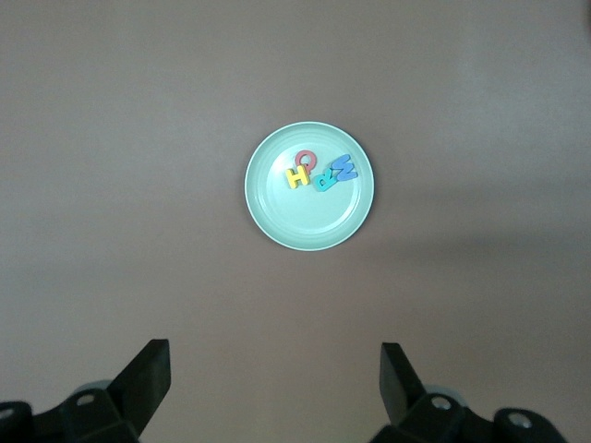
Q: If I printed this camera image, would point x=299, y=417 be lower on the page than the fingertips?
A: Yep.
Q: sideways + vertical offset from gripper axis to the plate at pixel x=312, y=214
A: Right 1.3 inches and up 1.7 inches.
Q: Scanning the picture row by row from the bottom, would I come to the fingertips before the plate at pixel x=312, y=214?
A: Yep.
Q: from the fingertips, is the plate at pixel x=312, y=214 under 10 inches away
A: Nope.
